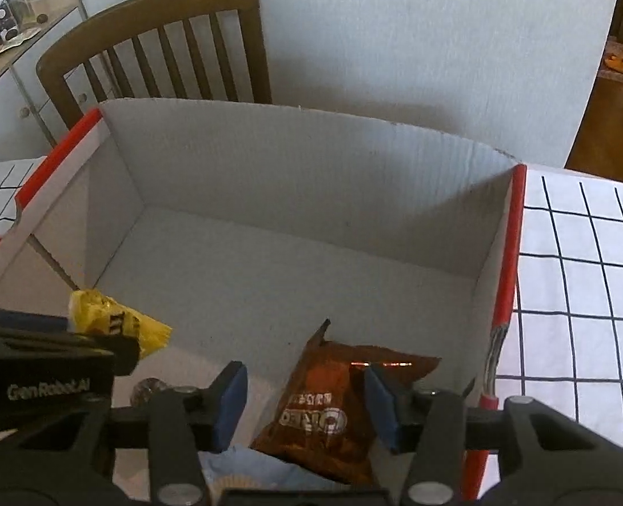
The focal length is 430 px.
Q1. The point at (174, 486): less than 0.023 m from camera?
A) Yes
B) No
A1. B

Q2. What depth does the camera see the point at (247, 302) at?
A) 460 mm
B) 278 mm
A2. B

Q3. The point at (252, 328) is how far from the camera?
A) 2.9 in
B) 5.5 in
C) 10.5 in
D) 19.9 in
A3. C

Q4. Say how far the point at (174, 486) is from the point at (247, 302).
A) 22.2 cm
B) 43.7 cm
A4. A

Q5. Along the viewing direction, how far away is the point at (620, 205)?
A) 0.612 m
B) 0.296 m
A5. B

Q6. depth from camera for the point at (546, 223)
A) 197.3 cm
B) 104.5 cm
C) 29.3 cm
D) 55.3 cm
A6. C

